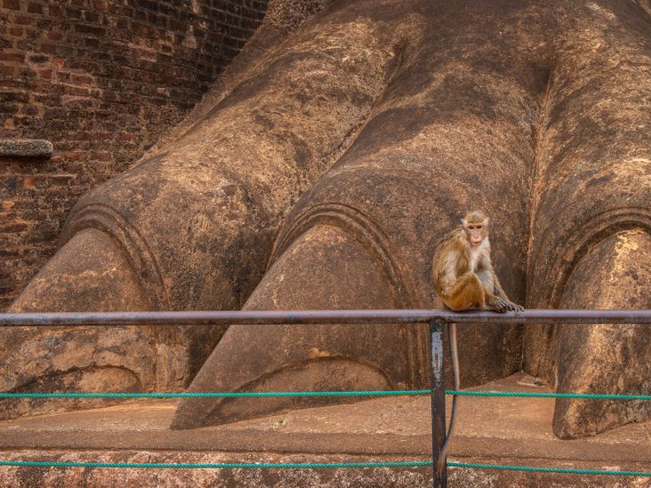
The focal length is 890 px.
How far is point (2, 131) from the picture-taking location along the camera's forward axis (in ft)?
21.6

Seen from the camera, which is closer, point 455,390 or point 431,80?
point 455,390

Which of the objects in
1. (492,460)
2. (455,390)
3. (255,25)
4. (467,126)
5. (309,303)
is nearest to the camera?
(455,390)

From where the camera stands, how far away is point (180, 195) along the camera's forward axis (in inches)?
245

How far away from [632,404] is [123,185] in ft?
12.0

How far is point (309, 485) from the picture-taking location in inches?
166

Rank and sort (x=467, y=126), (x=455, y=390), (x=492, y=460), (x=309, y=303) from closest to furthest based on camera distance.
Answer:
1. (x=455, y=390)
2. (x=492, y=460)
3. (x=309, y=303)
4. (x=467, y=126)

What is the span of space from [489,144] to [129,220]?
2570mm

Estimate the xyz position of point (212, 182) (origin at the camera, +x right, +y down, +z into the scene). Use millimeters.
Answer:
(-802, -438, 6406)

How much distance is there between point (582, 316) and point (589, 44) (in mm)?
4693

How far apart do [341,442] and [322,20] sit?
204 inches

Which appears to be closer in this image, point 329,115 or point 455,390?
point 455,390

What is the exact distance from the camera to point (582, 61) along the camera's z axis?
23.0 ft

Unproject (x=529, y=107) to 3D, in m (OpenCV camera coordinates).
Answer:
(1.60, -1.08, 6.94)

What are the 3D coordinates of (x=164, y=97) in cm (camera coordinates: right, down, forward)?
(-139, -127, 780)

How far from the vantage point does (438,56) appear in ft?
24.2

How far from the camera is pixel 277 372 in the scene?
16.9 ft

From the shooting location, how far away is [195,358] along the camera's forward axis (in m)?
6.02

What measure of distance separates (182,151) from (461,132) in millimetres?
2104

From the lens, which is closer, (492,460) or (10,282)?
(492,460)

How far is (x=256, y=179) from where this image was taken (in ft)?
21.8

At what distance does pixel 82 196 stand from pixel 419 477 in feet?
13.2

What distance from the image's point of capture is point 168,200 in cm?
615
